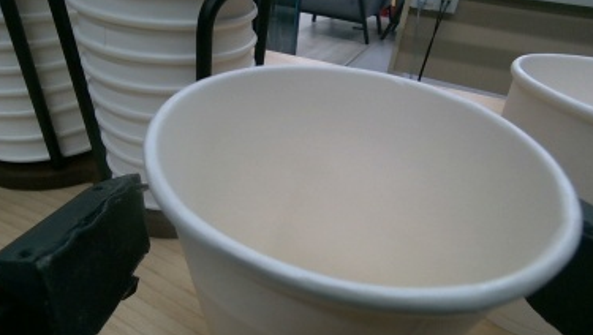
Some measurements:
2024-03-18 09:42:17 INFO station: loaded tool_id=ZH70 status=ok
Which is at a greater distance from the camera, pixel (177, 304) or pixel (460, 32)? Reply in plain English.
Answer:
pixel (460, 32)
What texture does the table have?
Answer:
Light wood grain
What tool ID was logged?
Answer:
ZH70
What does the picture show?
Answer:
A close view of a white paper cup between dark gripper fingers, with stacks of cups in black holders and another cup on a wooden surface nearby.
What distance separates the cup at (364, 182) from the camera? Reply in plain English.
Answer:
Roughly 4 inches from the viewpoint.
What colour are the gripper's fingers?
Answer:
The gripper's fingers are black.
